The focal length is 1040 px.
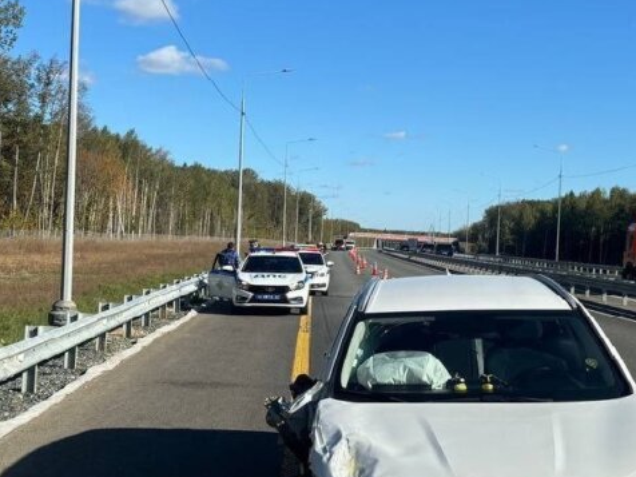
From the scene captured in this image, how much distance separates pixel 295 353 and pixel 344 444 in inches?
478

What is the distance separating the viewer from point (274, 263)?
25.7 metres

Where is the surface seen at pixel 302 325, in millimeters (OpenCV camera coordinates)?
(-326, 1872, 22192)

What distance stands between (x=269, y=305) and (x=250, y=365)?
9689 mm

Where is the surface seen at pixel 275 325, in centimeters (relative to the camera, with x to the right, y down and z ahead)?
(-90, 187, 2215)

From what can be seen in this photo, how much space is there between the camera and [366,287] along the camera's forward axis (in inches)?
274

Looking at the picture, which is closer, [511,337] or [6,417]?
[511,337]

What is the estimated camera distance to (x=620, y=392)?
5.17 meters

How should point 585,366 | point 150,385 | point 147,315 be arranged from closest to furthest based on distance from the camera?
point 585,366 < point 150,385 < point 147,315

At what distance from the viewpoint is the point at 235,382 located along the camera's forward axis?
12.8m

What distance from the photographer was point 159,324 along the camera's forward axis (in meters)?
21.7

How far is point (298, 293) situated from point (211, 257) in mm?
47241

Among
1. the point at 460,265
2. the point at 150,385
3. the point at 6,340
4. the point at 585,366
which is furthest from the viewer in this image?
the point at 460,265

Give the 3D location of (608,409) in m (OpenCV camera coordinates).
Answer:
(1.39, 0.81, 4.84)

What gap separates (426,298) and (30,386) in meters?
6.73

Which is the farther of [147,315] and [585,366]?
[147,315]

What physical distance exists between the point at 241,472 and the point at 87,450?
60.1 inches

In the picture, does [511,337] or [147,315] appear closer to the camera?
[511,337]

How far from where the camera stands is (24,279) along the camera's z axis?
123 ft

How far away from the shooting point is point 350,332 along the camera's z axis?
18.9 ft

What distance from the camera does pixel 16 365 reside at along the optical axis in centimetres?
1053

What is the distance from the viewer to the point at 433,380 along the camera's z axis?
5.57 meters

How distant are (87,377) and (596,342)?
844 cm
